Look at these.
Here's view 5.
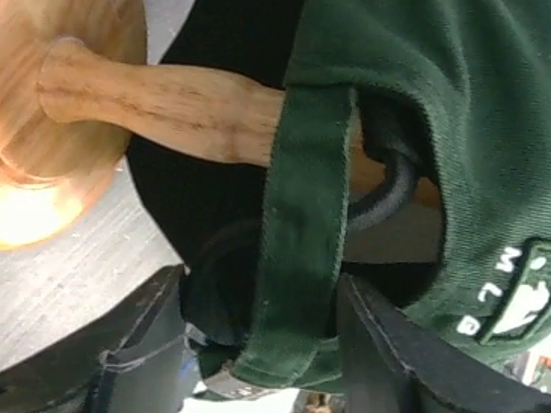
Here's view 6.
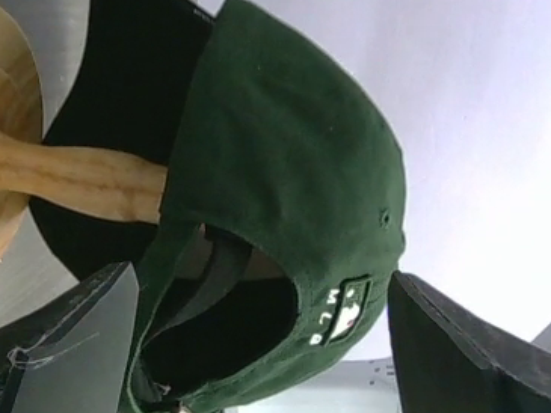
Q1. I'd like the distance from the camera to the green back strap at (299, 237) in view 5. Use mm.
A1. 134 mm.

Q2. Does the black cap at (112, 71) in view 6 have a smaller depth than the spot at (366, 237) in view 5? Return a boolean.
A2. False

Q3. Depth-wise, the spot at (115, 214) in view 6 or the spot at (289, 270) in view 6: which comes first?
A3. The spot at (289, 270) in view 6.

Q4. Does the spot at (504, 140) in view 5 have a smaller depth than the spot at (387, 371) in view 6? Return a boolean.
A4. True

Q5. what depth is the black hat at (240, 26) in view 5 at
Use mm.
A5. 240 mm.

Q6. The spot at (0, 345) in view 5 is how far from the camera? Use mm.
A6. 292 mm.

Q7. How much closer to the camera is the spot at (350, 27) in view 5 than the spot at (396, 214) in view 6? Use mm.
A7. 113 mm.

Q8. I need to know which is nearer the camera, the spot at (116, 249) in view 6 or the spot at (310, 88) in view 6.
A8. The spot at (310, 88) in view 6.

